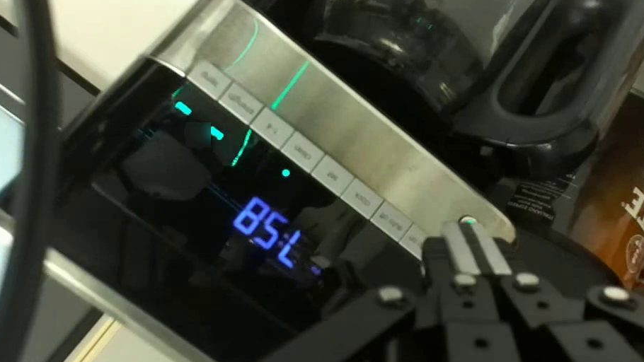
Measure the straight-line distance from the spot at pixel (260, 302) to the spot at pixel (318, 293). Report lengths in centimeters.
Just about 2.4 cm.
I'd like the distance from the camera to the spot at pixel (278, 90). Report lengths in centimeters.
About 22.8 cm.
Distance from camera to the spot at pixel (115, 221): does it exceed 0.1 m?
yes
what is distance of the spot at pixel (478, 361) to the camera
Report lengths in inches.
3.5 in or so.
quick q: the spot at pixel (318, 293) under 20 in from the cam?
yes
